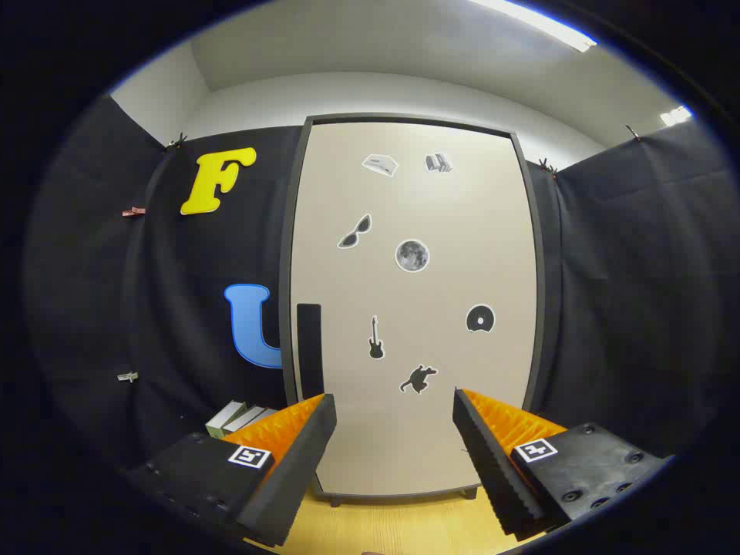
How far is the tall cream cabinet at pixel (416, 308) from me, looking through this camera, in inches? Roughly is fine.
13 inches.

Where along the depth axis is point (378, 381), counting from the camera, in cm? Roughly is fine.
32 centimetres.

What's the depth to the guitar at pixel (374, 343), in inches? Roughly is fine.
13 inches.

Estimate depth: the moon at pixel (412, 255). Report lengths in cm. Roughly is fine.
34 centimetres.

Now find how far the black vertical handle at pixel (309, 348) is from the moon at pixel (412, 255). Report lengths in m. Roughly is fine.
0.20 metres.

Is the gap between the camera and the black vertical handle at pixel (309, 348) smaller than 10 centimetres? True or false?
False.

